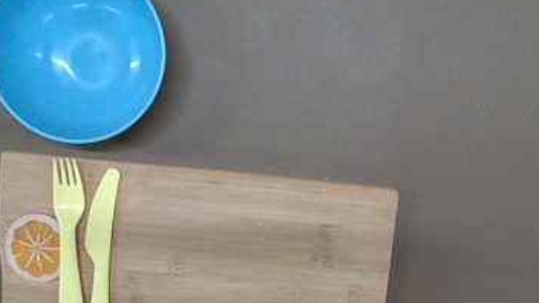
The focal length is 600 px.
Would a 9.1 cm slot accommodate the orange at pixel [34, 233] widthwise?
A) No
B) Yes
B) Yes
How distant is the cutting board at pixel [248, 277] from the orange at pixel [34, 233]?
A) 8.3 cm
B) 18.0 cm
B) 18.0 cm
